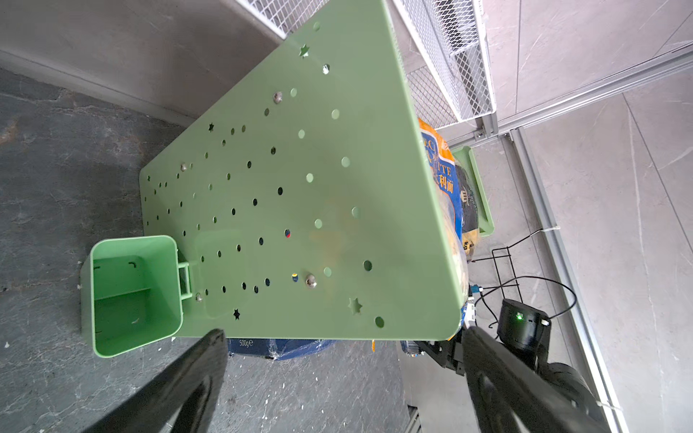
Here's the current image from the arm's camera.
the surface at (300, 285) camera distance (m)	0.17
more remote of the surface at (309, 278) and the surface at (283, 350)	surface at (283, 350)
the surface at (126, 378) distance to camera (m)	0.27
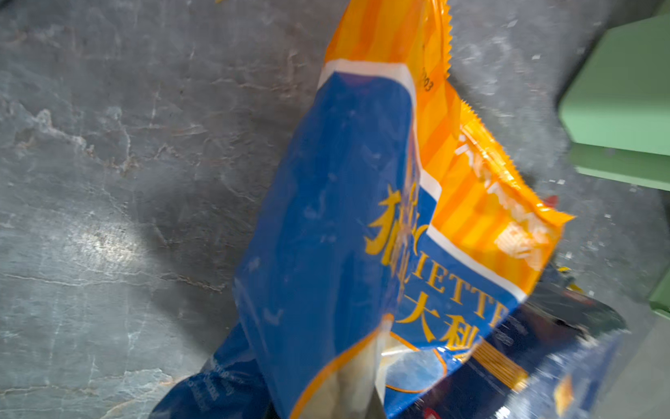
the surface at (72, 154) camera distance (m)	0.12
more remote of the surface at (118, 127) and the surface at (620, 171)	surface at (620, 171)
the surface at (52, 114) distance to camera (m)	0.11
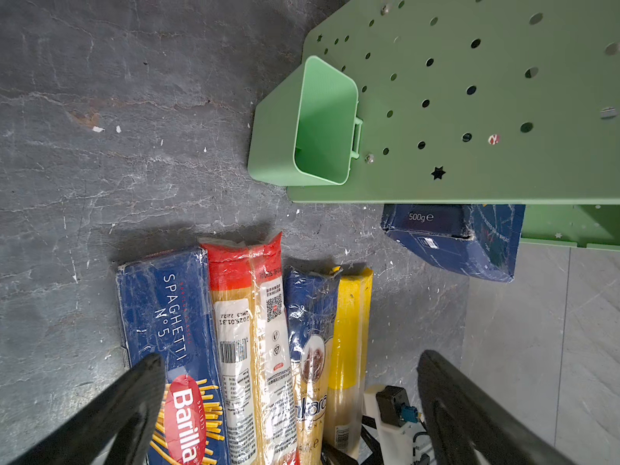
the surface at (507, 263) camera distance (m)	0.27
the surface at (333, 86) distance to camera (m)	0.23
